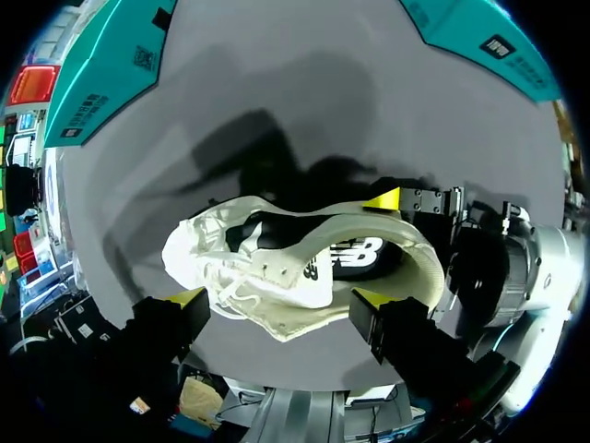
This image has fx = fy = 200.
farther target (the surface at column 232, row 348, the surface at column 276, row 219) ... the surface at column 232, row 348
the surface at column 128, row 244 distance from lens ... 28 cm
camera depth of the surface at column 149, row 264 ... 28 cm
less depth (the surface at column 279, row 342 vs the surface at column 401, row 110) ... the surface at column 401, row 110
